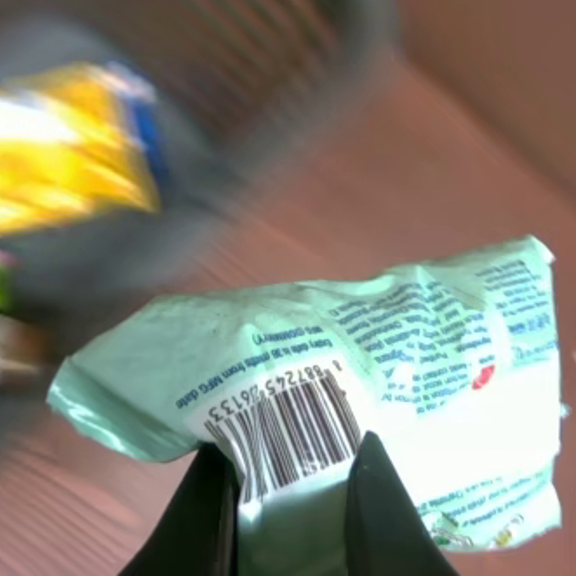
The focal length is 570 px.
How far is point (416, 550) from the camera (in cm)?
6.0
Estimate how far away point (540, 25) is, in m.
0.53
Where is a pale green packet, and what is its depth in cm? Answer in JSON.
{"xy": [409, 355], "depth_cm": 9.1}
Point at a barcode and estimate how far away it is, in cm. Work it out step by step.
Pixel: (293, 435)
Edges: (234, 459), (350, 409)
Size in the image = sqrt((350 - 234)**2 + (459 - 409)**2) = 126 px
Actual size ~ 1.8 cm
Depth = focal length * actual size / size in the image = 570 * 1.8 / 126 = 8.1 cm
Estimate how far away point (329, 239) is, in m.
0.56
